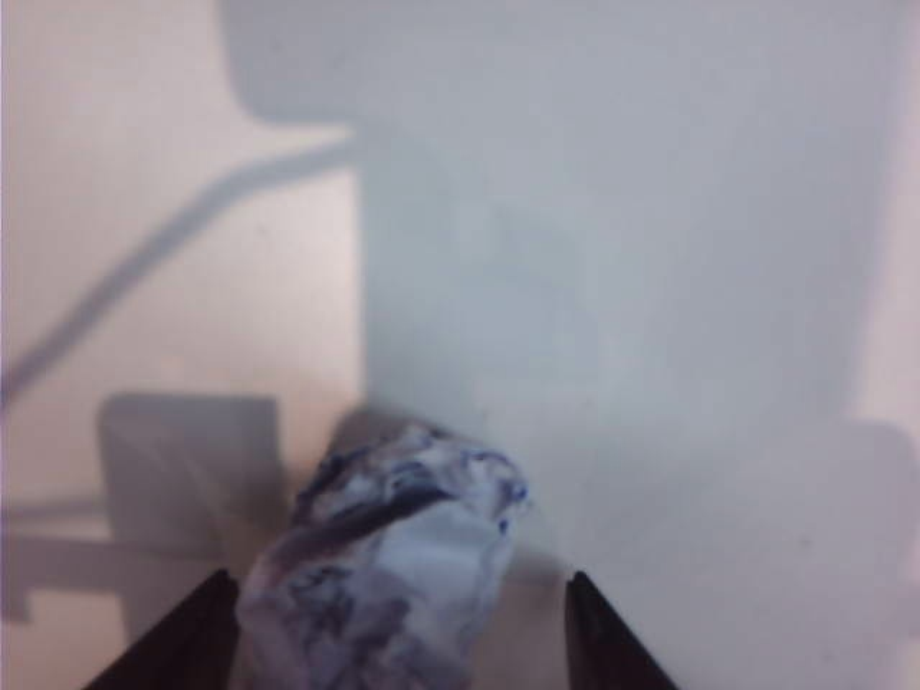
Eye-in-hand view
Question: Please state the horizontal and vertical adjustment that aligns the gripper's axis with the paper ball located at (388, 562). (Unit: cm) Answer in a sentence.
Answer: It needs 0.1 cm left and 1.3 cm up.

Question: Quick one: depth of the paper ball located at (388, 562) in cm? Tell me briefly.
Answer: Estimated at 8.4 cm.

